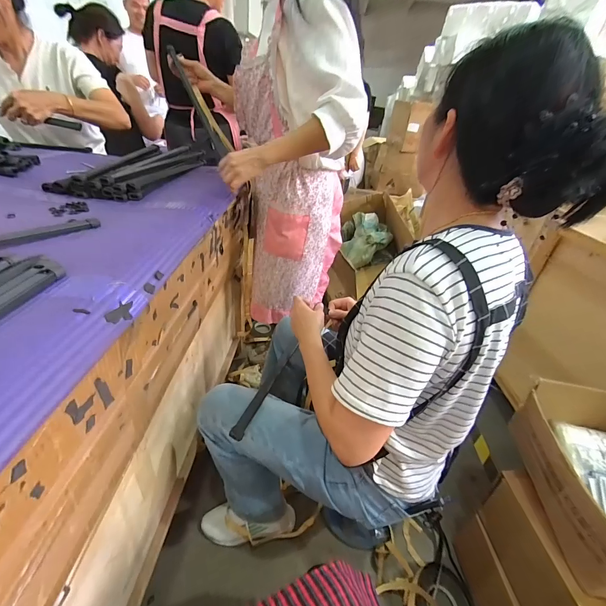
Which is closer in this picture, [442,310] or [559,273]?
[442,310]

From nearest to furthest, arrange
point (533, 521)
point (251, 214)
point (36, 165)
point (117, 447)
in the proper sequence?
1. point (117, 447)
2. point (533, 521)
3. point (36, 165)
4. point (251, 214)

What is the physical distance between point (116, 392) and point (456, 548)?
3.233 feet

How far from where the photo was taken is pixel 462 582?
0.791 metres

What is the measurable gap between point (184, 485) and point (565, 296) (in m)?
1.320

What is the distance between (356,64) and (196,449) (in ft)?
3.464

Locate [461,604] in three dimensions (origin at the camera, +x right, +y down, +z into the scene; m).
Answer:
(0.387, 0.736, 0.754)

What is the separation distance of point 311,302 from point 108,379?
0.739 meters

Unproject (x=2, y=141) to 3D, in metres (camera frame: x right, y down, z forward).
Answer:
(-0.719, -0.385, 0.742)

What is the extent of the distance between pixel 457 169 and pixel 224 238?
64.3 centimetres

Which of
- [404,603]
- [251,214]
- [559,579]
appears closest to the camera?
[559,579]

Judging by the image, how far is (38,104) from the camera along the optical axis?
0.935 meters

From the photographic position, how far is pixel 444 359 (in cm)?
37.8

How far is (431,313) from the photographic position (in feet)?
1.163

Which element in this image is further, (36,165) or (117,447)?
(36,165)

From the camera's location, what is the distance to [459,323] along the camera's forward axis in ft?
1.160

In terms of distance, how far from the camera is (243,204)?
1033mm

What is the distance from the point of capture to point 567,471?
571mm

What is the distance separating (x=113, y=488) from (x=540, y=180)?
68.6 centimetres

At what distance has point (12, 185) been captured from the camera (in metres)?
0.695

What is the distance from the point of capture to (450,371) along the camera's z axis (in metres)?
0.390

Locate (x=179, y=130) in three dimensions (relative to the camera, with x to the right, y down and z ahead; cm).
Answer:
(-65.5, -91.8, 164.7)

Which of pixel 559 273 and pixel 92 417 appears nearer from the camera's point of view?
pixel 92 417
